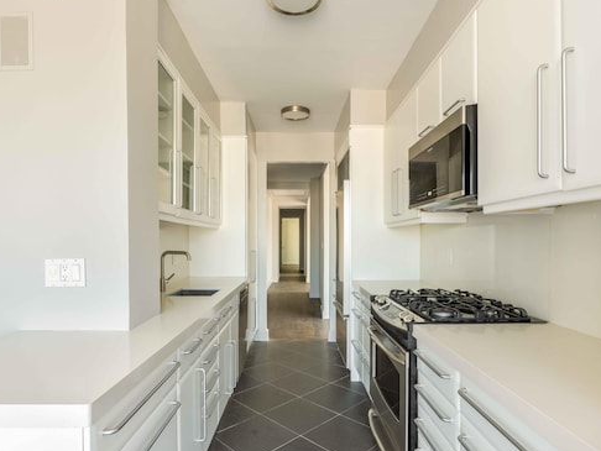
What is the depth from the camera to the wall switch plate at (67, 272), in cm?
154.2
